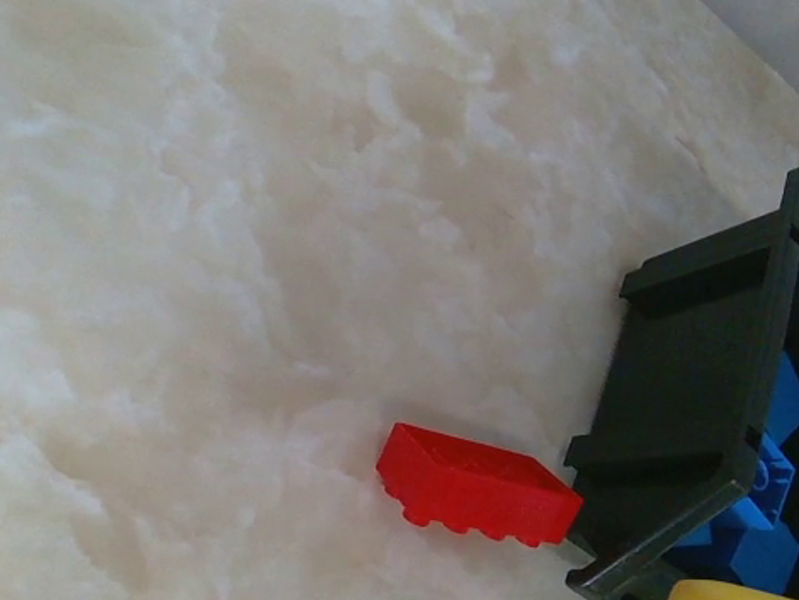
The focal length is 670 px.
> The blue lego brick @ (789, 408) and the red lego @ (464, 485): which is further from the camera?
blue lego brick
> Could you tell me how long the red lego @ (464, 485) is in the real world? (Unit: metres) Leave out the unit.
0.069
